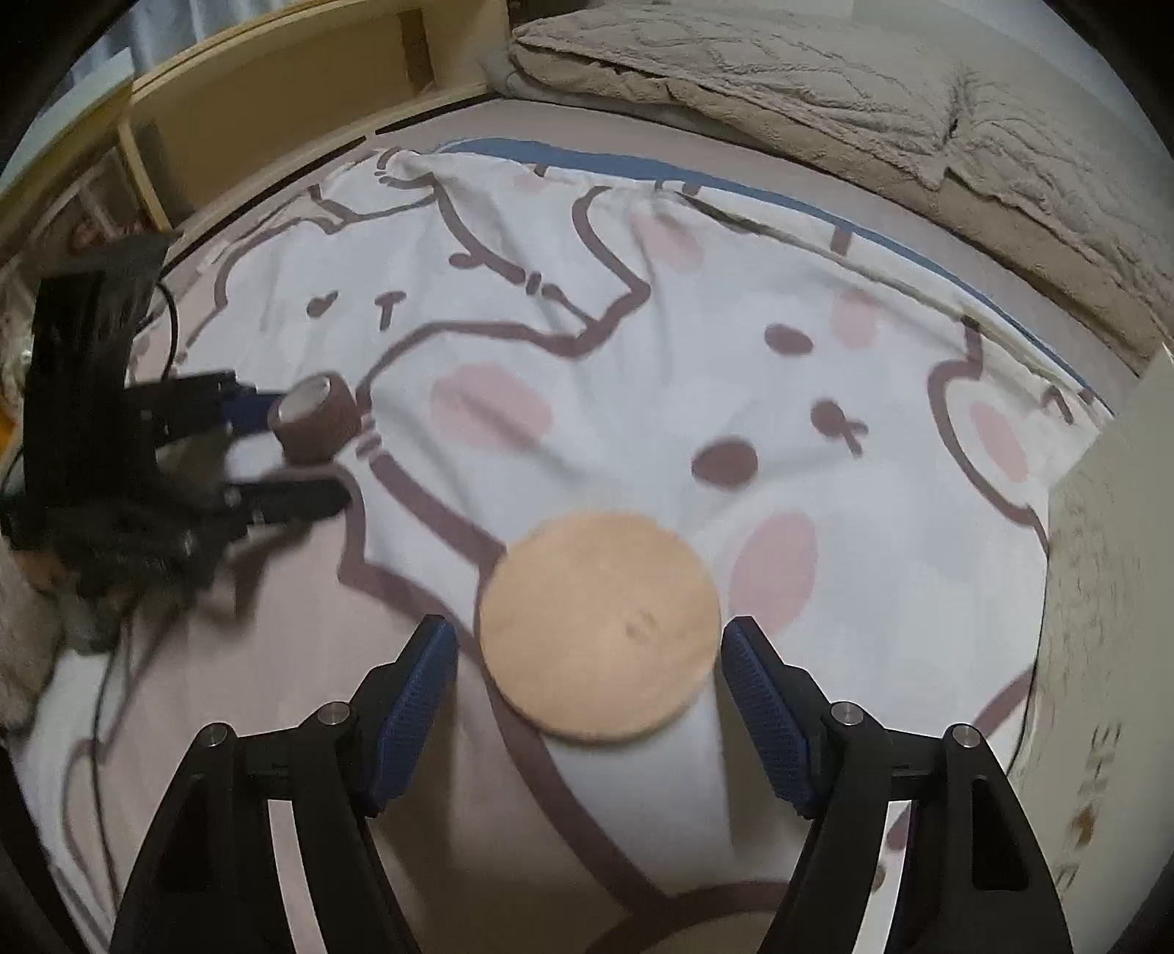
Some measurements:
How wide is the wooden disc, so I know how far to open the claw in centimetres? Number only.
6.7
